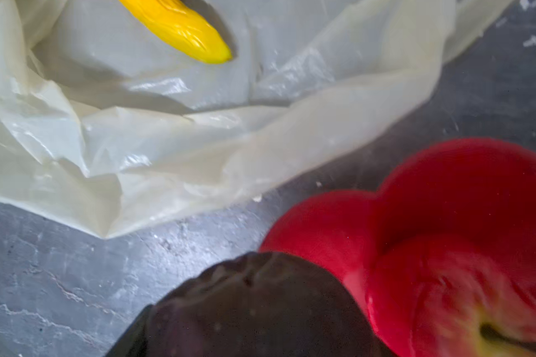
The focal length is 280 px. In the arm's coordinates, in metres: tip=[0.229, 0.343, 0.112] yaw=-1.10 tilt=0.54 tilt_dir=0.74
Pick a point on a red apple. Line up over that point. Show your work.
Red apple: at (459, 322)
Going straight down, the gripper lands at: (249, 318)
Gap right in the picture: about 0.082 m
Gap up in the picture: about -0.013 m
Picture right, in the arm's axes = (cos(yaw), sin(yaw)) = (cos(-1.10), sin(-1.10)) = (0.454, -0.891)
Picture up, in the arm's axes = (-sin(yaw), cos(yaw)) = (0.891, 0.454)
Move = gap right * picture right + gap up * picture up = 0.082 * (0.454, -0.891) + (-0.013) * (0.891, 0.454) = (0.026, -0.079) m
Goal = tip + move = (0.229, 0.343) + (0.026, -0.079) = (0.255, 0.264) m
Length of the move = sqrt(0.026^2 + (-0.079)^2) = 0.083 m
Lined up before the move (within 0.02 m)? 0.083 >= 0.02, so no
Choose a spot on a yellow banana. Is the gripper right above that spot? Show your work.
Yellow banana: at (154, 5)
Going straight down, the gripper lands at: (249, 318)
Gap right in the picture: about -0.071 m
Gap up in the picture: about 0.146 m
Picture right, in the arm's axes = (cos(yaw), sin(yaw)) = (cos(-1.10), sin(-1.10)) = (0.454, -0.891)
Picture up, in the arm's axes = (-sin(yaw), cos(yaw)) = (0.891, 0.454)
Move = gap right * picture right + gap up * picture up = -0.071 * (0.454, -0.891) + 0.146 * (0.891, 0.454) = (0.098, 0.130) m
Goal = tip + move = (0.229, 0.343) + (0.098, 0.130) = (0.327, 0.473) m
Length of the move = sqrt(0.098^2 + 0.130^2) = 0.163 m
Lined up (within 0.02 m)? 0.163 >= 0.02, so no
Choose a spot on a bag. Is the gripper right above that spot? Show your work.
Bag: at (32, 97)
Going straight down, the gripper lands at: (249, 318)
Gap right in the picture: about -0.140 m
Gap up in the picture: about 0.089 m
Picture right, in the arm's axes = (cos(yaw), sin(yaw)) = (cos(-1.10), sin(-1.10)) = (0.454, -0.891)
Picture up, in the arm's axes = (-sin(yaw), cos(yaw)) = (0.891, 0.454)
Move = gap right * picture right + gap up * picture up = -0.140 * (0.454, -0.891) + 0.089 * (0.891, 0.454) = (0.016, 0.165) m
Goal = tip + move = (0.229, 0.343) + (0.016, 0.165) = (0.245, 0.508) m
Length of the move = sqrt(0.016^2 + 0.165^2) = 0.166 m
Lined up (within 0.02 m)? 0.166 >= 0.02, so no
